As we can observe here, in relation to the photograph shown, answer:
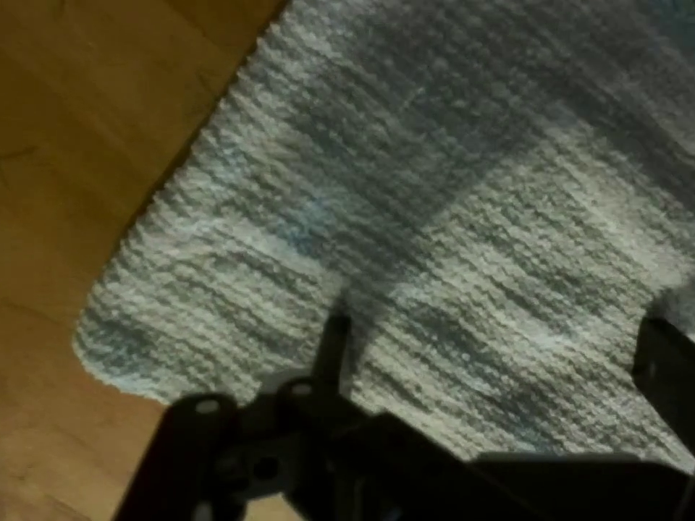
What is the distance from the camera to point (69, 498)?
194mm

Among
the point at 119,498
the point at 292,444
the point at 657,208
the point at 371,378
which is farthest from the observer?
the point at 119,498

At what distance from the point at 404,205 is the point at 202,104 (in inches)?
2.45

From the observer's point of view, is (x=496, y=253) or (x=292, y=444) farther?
(x=496, y=253)

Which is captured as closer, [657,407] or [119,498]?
[657,407]

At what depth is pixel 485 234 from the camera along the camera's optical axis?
14.5 cm

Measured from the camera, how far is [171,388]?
159mm

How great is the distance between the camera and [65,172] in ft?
0.523

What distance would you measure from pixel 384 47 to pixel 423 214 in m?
0.044

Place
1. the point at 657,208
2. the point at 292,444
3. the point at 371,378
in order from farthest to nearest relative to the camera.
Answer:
the point at 371,378
the point at 657,208
the point at 292,444

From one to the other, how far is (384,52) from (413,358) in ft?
0.278

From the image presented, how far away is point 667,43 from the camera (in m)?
0.125

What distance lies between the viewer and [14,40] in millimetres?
150

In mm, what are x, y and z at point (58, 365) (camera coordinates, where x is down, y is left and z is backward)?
(34, 91, -178)

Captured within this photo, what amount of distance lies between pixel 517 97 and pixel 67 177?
0.127 meters

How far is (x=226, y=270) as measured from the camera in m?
0.151

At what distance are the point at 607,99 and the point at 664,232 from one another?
3.9cm

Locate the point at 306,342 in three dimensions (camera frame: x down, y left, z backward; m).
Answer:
(0.024, 0.012, -0.156)

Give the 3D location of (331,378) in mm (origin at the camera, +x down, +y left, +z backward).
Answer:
(28, 3, -125)

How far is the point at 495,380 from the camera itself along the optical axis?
0.513 feet

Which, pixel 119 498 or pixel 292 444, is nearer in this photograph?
pixel 292 444

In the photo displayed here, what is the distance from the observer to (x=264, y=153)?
140mm

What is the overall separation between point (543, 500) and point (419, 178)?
0.280ft
